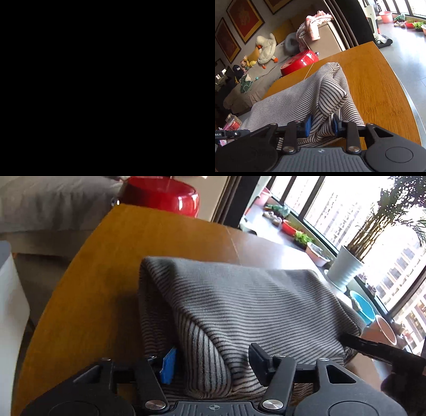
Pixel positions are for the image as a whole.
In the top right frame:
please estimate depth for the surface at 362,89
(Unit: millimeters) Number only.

198

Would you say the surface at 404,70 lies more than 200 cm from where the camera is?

no

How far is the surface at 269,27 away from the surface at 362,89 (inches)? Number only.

74.8

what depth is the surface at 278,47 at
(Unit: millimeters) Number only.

1508

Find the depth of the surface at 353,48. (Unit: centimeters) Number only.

38.5

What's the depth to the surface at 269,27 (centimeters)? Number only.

152.5

